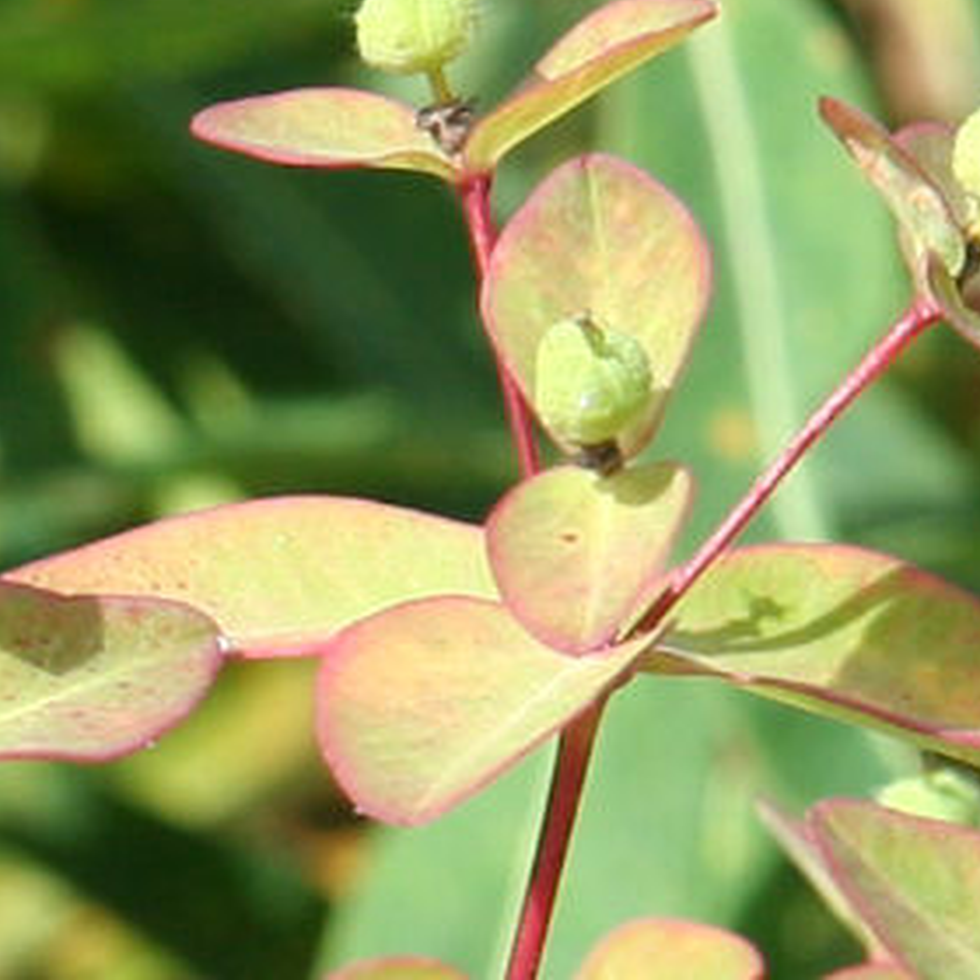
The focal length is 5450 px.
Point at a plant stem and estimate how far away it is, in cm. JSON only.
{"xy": [792, 456], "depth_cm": 20.8}
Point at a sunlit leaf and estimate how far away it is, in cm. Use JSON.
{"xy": [908, 663], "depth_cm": 21.6}
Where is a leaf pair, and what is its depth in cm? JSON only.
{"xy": [484, 138], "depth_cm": 21.6}
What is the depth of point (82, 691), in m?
0.210
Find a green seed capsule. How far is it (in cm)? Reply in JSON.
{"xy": [589, 383], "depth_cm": 20.5}
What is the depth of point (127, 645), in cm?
21.0
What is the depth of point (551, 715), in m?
0.203
